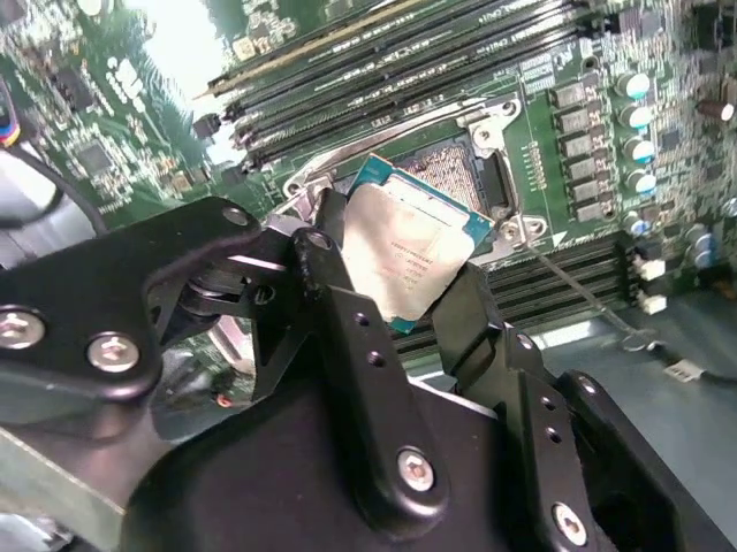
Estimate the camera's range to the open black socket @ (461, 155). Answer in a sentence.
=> The open black socket @ (461, 155) sits 18.7 cm from the camera.
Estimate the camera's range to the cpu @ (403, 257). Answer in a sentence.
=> The cpu @ (403, 257) sits 15.0 cm from the camera.
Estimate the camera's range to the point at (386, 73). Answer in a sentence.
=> The point at (386, 73) sits 17.2 cm from the camera.
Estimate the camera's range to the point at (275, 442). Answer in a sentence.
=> The point at (275, 442) sits 6.5 cm from the camera.
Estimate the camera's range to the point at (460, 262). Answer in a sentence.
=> The point at (460, 262) sits 15.1 cm from the camera.
